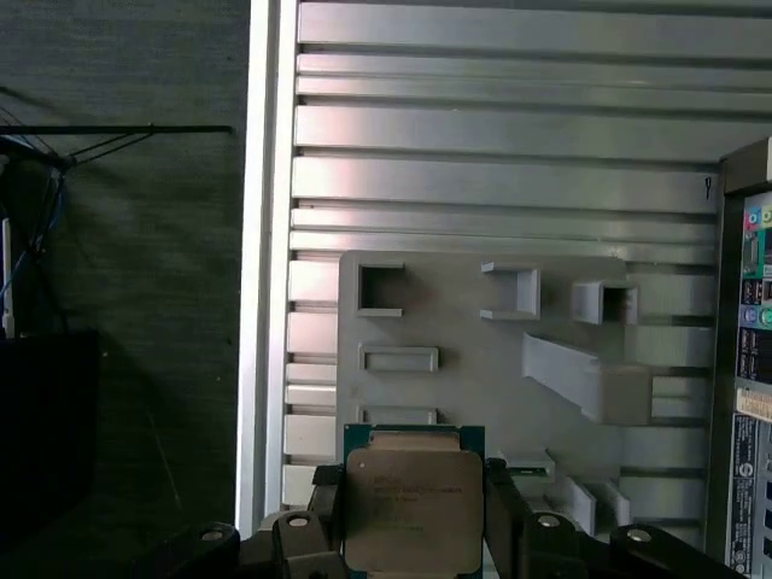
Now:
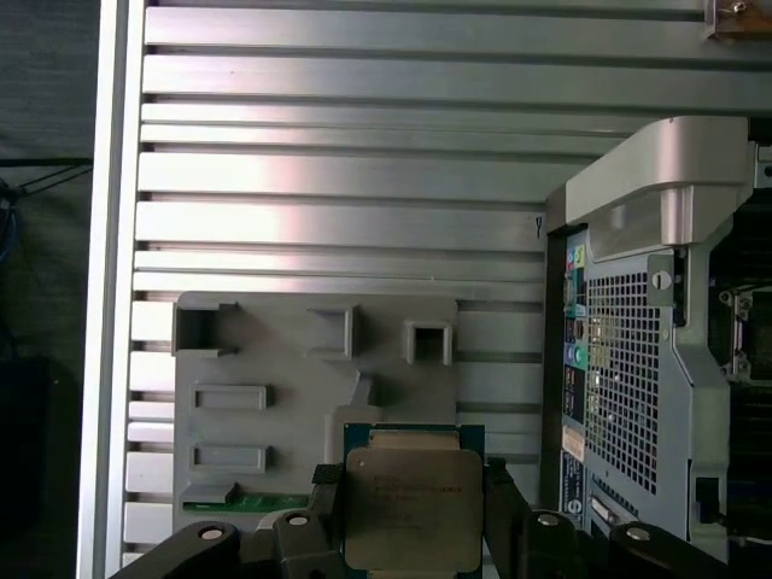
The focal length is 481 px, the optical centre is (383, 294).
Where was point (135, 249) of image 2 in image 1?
[291, 206]
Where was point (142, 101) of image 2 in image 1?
[298, 52]
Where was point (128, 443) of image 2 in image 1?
[285, 405]
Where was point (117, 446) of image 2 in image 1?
[275, 409]
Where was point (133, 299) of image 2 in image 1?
[289, 258]
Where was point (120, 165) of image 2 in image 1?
[274, 119]
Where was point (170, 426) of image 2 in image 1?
[330, 389]
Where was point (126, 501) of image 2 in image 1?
[284, 463]
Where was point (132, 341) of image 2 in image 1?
[288, 302]
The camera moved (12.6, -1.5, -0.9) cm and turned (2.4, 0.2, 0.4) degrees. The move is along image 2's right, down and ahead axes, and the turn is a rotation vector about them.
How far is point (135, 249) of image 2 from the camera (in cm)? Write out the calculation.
Same point in image 1: (291, 206)
Lens distortion: small
With the camera's turn undone = (291, 206) rotated by (-2.4, -0.2, -0.4) degrees = (289, 227)
Shift in x = 289 - 135 = 154 px
Pixels from centre = 289 - 383 = -94 px
Depth = (focal length * move right - pixels from centre * move ahead) / shift = (481 * 12.6 - (-94) * (-0.9)) / 154 = (6060.6 - 84.6) / 154 = 5976 / 154 = 38.8 cm
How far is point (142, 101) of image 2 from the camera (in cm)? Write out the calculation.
Same point in image 1: (298, 52)
Lens distortion: small
With the camera's turn undone = (298, 52) rotated by (-2.4, -0.2, -0.4) degrees = (296, 77)
Shift in x = 296 - 142 = 154 px
Pixels from centre = 296 - 383 = -87 px
Depth = (focal length * move right - pixels from centre * move ahead) / shift = (481 * 12.6 - (-87) * (-0.9)) / 154 = (6060.6 - 78.3) / 154 = 5982.3 / 154 = 38.8 cm
